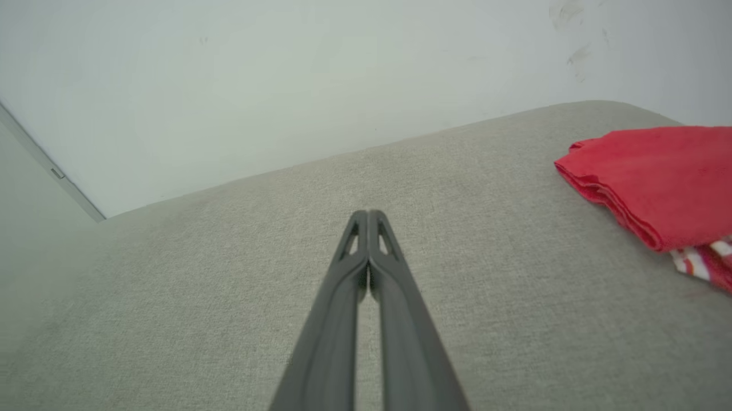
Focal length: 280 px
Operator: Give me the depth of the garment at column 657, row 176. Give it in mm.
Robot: 205 mm
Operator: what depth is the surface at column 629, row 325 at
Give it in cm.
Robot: 16.2 cm
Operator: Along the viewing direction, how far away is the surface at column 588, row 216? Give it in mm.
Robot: 229 mm
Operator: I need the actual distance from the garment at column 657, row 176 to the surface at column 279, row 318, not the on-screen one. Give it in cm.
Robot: 31.7 cm
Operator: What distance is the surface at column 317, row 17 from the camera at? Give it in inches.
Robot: 21.9 in
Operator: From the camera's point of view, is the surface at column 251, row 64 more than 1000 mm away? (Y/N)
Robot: N
